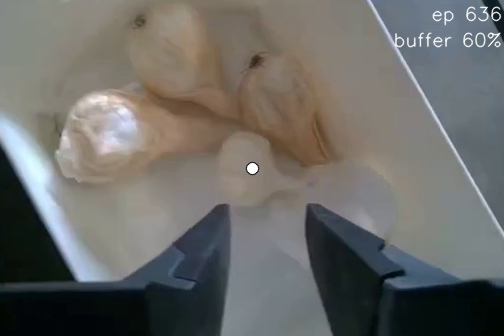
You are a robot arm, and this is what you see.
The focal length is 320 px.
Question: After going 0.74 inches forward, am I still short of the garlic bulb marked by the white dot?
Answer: yes

